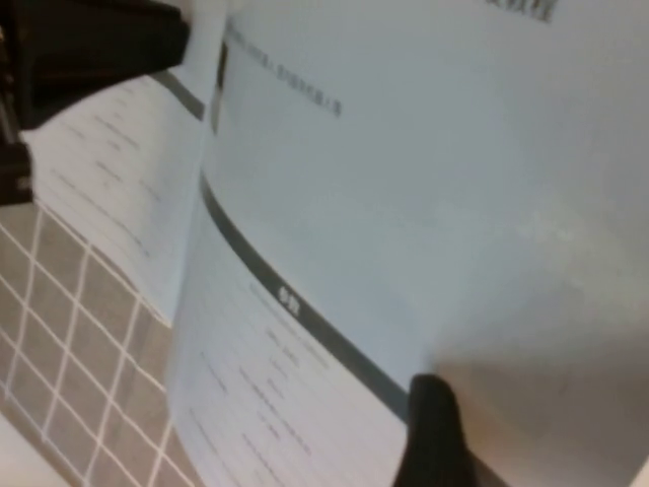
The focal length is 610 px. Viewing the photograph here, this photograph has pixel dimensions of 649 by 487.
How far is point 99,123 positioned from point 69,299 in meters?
0.119

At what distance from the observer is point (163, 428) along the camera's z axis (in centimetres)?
34.4

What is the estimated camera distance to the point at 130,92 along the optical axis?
0.293m

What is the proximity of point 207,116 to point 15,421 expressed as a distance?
315 mm

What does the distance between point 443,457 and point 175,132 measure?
8.78 inches

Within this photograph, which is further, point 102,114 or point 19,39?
point 102,114

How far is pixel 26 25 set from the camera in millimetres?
209

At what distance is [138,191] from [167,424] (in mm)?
130

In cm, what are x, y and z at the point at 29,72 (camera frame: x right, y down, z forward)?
(-10.4, -6.6, 22.2)

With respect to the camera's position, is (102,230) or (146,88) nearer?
(146,88)

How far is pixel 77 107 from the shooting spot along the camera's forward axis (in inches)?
12.61

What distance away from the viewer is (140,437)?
0.359 meters

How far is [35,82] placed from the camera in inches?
9.03

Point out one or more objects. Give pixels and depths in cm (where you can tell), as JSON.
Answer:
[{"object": "page", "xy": [426, 203]}, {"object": "book", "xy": [113, 172], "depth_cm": 31.7}, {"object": "tiled mat", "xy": [61, 355], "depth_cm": 39.3}]

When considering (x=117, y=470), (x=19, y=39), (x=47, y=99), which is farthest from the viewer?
(x=117, y=470)

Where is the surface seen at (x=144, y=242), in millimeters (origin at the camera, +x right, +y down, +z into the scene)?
(-90, -7, 313)

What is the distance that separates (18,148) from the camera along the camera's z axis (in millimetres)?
197

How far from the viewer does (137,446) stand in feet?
1.193
